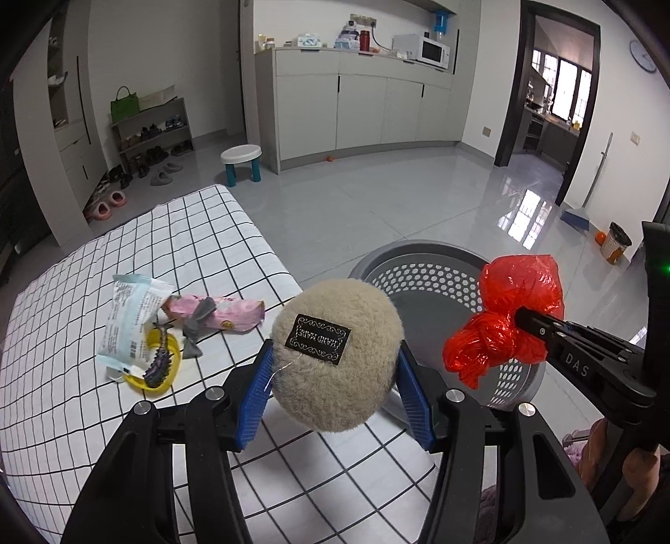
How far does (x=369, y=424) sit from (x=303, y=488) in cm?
8.1

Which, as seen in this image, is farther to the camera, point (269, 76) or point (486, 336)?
point (269, 76)

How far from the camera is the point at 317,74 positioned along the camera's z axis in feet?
3.783

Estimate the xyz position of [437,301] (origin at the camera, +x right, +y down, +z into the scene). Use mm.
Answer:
(168, 36, 400)

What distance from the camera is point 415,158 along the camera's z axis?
6.046 ft

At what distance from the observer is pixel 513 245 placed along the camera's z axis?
1130mm

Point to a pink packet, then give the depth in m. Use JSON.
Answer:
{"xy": [226, 312], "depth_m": 0.252}

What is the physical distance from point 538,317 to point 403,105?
6.703ft

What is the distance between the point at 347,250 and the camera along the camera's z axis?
1038 millimetres

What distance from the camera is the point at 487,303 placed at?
19.5cm

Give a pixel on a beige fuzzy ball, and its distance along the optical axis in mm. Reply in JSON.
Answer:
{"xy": [335, 356], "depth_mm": 97}

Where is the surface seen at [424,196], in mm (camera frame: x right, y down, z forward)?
(527, -497, 1391)

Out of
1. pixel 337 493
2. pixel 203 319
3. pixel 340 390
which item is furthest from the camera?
pixel 203 319

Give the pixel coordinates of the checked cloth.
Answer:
[84, 418]

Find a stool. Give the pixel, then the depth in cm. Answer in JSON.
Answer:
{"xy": [241, 154], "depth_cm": 130.0}

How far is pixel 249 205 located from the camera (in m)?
1.272

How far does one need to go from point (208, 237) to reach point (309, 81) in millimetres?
1350

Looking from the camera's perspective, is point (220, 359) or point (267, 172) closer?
point (220, 359)

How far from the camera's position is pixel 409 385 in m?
0.087

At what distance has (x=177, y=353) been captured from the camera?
22.7 cm

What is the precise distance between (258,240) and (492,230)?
1.303 m
